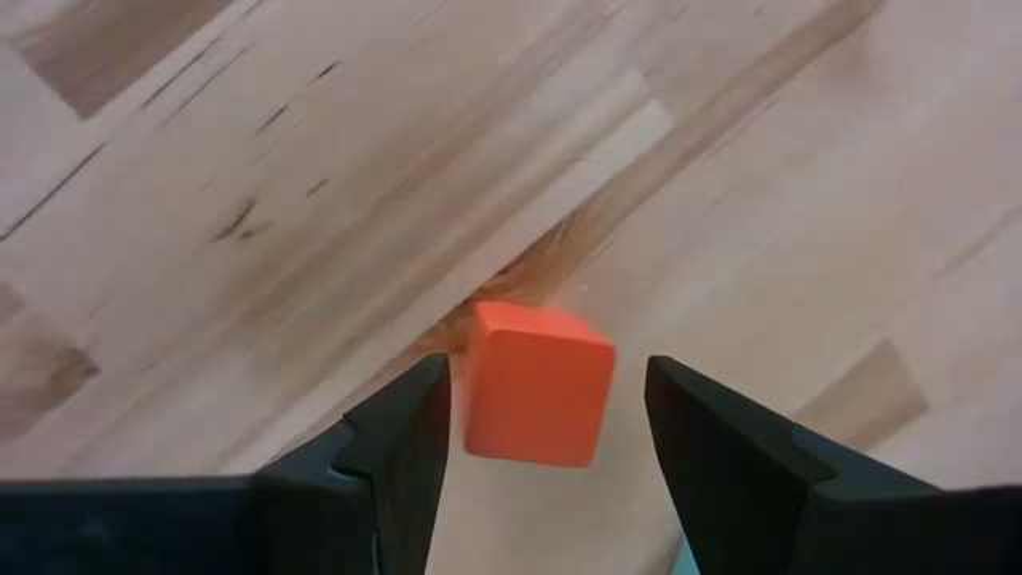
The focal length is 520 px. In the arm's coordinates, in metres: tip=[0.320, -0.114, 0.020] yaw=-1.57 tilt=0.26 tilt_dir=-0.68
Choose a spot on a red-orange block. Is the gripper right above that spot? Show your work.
Red-orange block: at (540, 358)
Where the gripper would land: (561, 381)
Gap right in the image ≈ -0.004 m
Gap up in the image ≈ 0.005 m
Image right, in the arm's axes = (cos(yaw), sin(yaw)) = (cos(-1.57), sin(-1.57)) = (0.001, -1.000)
Image up, in the arm's axes = (-sin(yaw), cos(yaw)) = (1.000, 0.001)
Move = gap right × image right + gap up × image up = -0.004 × (0.001, -1.000) + 0.005 × (1.000, 0.001) = (0.005, 0.004) m
Target = tip + move = (0.320, -0.114) + (0.005, 0.004) = (0.325, -0.110) m
Distance to move = √(0.005² + 0.004²) = 0.006 m
Lined up (within 0.02 m)? 0.006 < 0.02, so yes
